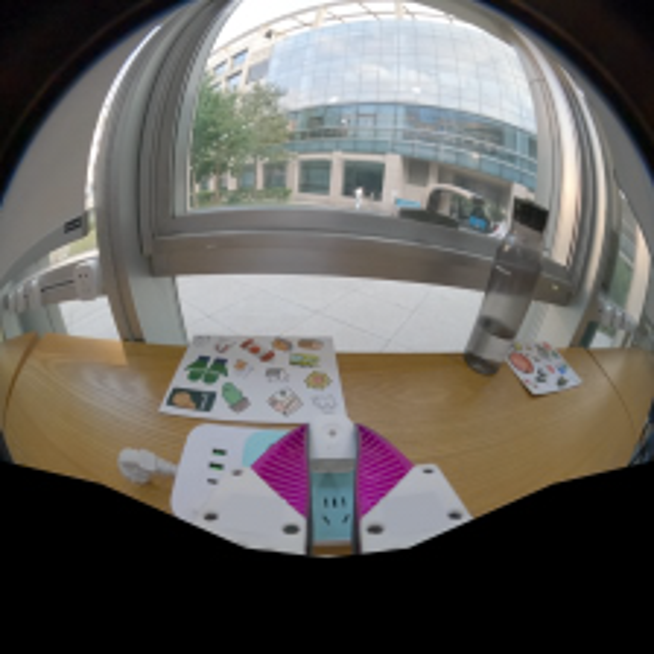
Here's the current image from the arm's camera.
What depth would a depth sensor at the camera report for the point at (296, 270) in cm?
36.9
Range to the point at (144, 319) in cm?
32.8
The point at (147, 170) or the point at (156, 278), which one's closer?
point at (147, 170)
Length of the straight line joining the point at (208, 223) and the point at (144, 319) in cm?
18.2
Give the 3D distance separating the point at (156, 278) and the point at (147, 170). (in cm)
18.9
Range to the point at (483, 468) in cm?
19.3
What's the camera's distance to the point at (208, 223) in cm?
32.8
